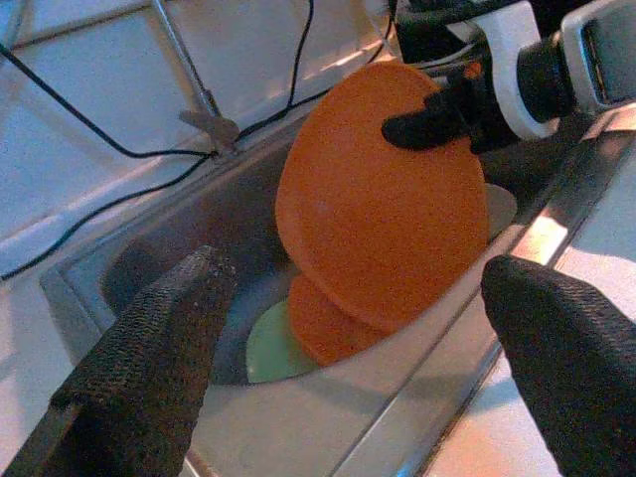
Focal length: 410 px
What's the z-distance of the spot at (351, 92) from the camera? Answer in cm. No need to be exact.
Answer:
About 35 centimetres from the camera.
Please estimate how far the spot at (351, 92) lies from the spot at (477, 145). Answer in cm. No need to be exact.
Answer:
Close to 13 centimetres.
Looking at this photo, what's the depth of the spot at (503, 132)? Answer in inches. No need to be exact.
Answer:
Estimated at 10 inches.
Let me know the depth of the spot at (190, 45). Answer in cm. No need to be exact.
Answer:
Depth: 53 centimetres.
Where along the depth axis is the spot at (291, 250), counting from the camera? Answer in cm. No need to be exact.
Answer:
The depth is 43 centimetres.
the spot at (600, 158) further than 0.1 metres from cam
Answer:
Yes.
